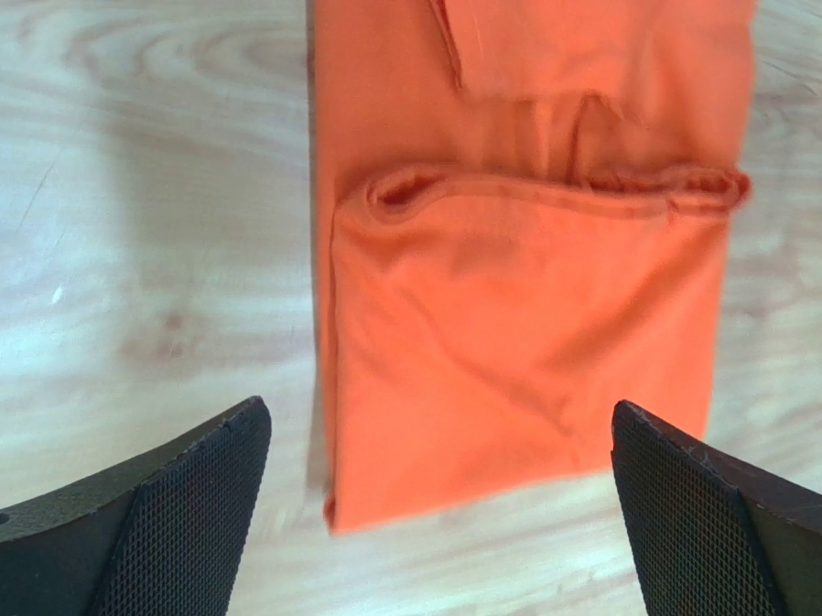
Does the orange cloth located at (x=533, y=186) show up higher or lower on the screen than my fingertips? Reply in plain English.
In the picture, the orange cloth located at (x=533, y=186) appears higher than the fingertips.
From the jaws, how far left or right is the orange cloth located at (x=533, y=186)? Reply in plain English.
Measured left/right from the fingertips, the orange cloth sits 1.5 inches right.
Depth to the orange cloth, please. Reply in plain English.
Along the camera's viewing axis, the orange cloth is 9.6 inches out.
